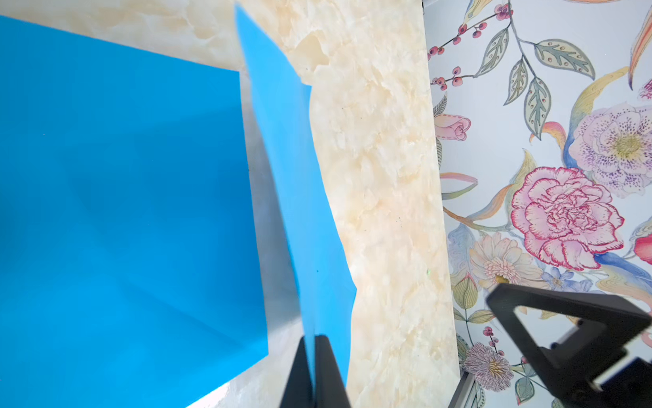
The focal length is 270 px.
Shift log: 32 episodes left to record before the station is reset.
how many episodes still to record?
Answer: 32 episodes
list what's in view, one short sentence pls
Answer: Blue sheet material, a cream marbled surface, a floral-patterned backdrop and black gripper parts.
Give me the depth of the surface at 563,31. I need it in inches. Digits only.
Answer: 16.1
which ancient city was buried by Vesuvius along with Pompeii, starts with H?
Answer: Herculaneum
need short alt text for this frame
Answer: Wrist-camera view of bright blue sheet material on a cream marbled surface beside a floral pattern.
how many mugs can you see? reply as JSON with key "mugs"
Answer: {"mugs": 0}
